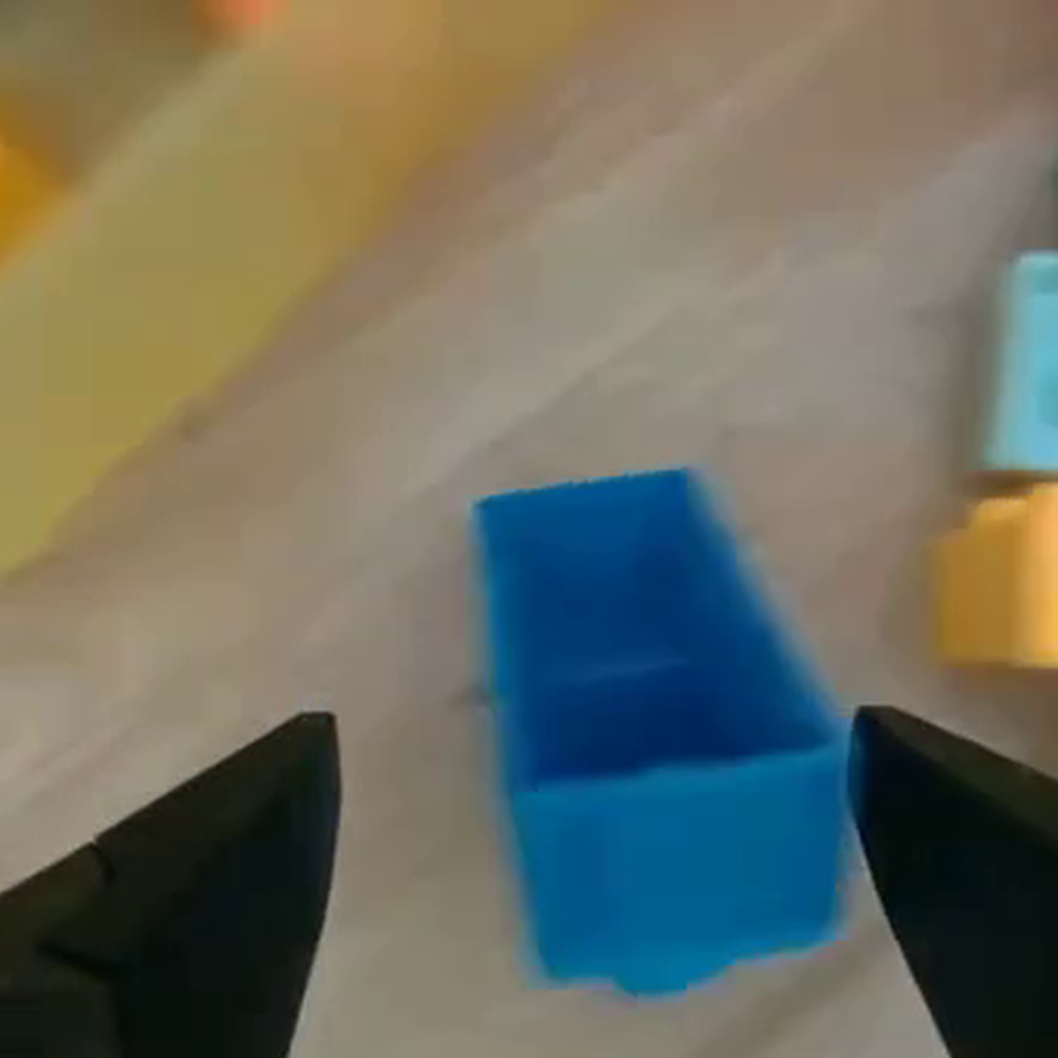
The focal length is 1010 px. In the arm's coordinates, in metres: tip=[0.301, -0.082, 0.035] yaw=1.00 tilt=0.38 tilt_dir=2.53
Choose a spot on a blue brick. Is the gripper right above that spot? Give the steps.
Blue brick: at (651, 719)
Spot straight below the gripper: (564, 709)
Offset right in the picture: about 0.012 m
Offset up in the picture: about 0.000 m
Picture right, in the arm's axes = (cos(yaw), sin(yaw)) = (cos(1.00), sin(1.00)) = (0.540, 0.841)
Picture up, in the arm's axes = (-sin(yaw), cos(yaw)) = (-0.841, 0.540)
Move = offset right * picture right + offset up * picture up = 0.012 * (0.540, 0.841) + 0.000 * (-0.841, 0.540) = (0.006, 0.010) m
Target = tip + move = (0.301, -0.082) + (0.006, 0.010) = (0.307, -0.072) m
Length of the move = sqrt(0.006^2 + 0.010^2) = 0.012 m
Lined up (within 0.02 m)? 0.012 < 0.02, so yes
